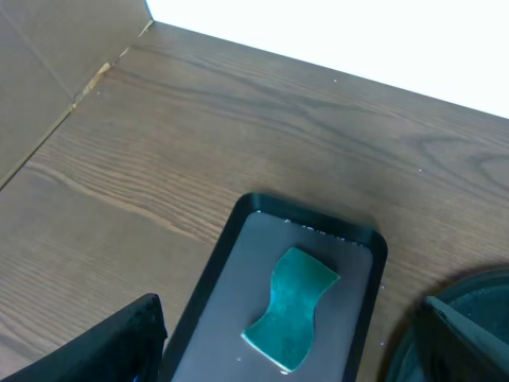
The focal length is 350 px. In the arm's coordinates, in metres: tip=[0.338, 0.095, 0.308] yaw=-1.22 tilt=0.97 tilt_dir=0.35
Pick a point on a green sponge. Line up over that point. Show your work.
Green sponge: pixel (280, 334)
Spot straight below the gripper: (285, 364)
Offset right in the image ≈ -0.006 m
Offset up in the image ≈ 0.028 m
Image right, in the arm's axes = (cos(yaw), sin(yaw)) = (cos(-1.22), sin(-1.22)) = (0.344, -0.939)
Image up, in the arm's axes = (-sin(yaw), cos(yaw)) = (0.939, 0.344)
Move = offset right × image right + offset up × image up = -0.006 × (0.344, -0.939) + 0.028 × (0.939, 0.344) = (0.024, 0.015) m
Goal = tip + move = (0.338, 0.095) + (0.024, 0.015) = (0.362, 0.110) m
Length of the move = √(0.024² + 0.015²) = 0.028 m
Lined up before moving (within 0.02 m)? 0.028 ≥ 0.02, so no
